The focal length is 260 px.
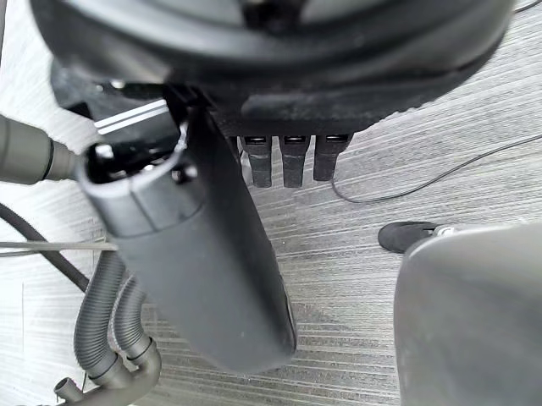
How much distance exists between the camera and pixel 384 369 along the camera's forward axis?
55.3cm

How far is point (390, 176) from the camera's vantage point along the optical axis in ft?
1.87

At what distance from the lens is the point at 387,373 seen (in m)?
0.55

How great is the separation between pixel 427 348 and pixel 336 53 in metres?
0.18

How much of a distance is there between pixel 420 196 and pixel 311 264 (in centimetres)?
29.4

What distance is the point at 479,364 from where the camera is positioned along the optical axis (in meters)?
0.17

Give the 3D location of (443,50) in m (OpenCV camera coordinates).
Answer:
(0.030, -0.027, 0.044)

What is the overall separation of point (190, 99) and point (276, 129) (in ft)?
0.14

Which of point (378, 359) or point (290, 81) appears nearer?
point (290, 81)

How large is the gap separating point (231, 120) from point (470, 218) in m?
0.58

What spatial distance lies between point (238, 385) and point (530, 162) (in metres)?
0.85

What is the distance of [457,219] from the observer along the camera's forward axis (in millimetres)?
511

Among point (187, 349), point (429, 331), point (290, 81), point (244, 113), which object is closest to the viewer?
point (290, 81)

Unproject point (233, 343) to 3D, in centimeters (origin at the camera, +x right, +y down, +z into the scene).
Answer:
(-1.2, 3.9, 7.2)

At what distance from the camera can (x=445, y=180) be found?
0.52 metres

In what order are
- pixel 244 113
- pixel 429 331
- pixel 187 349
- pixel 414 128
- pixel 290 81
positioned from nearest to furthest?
pixel 290 81 < pixel 244 113 < pixel 429 331 < pixel 414 128 < pixel 187 349

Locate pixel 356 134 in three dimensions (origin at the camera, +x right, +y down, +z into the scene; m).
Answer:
(0.200, -0.174, 0.616)

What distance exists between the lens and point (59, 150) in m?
0.35

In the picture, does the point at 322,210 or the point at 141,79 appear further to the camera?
the point at 322,210

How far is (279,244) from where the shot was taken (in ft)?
2.26

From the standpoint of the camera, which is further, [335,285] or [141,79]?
[335,285]

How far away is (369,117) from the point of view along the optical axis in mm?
74

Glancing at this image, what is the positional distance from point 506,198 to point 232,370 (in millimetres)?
602
